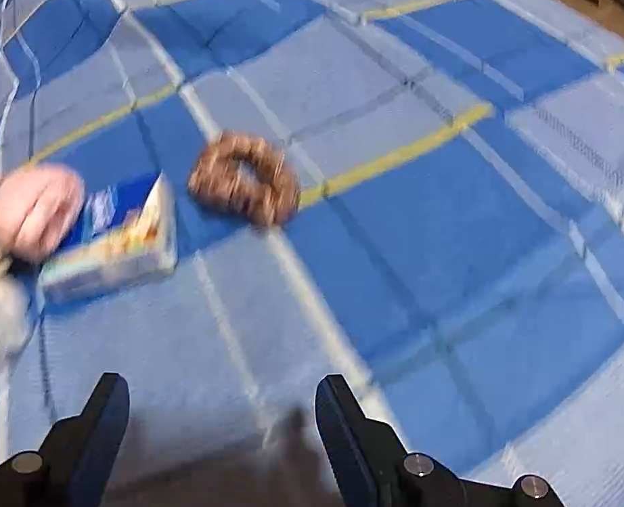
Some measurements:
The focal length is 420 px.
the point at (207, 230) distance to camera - 0.216 metres
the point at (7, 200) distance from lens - 0.166 metres
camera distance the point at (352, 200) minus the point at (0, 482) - 0.164 metres
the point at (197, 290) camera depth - 0.195 metres
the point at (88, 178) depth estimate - 0.252 metres
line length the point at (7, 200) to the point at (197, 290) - 0.110 metres
